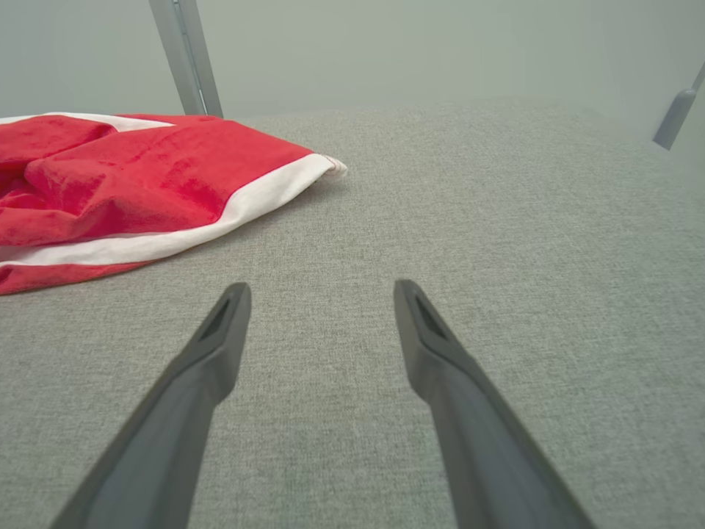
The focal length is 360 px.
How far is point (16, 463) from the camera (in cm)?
14.4
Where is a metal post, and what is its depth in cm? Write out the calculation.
Pixel: (186, 54)
Endpoints: (168, 62), (207, 53)
Apparent span = sqrt((207 - 168)^2 + (62 - 53)^2) = 40 px
Real span: about 7.4 cm
Distance = focal length * real span / apparent span = 360 * 7.4 / 40 = 66.6 cm
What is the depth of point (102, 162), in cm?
23.7
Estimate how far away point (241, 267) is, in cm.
20.9
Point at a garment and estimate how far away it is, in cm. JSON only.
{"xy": [81, 192], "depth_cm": 21.7}
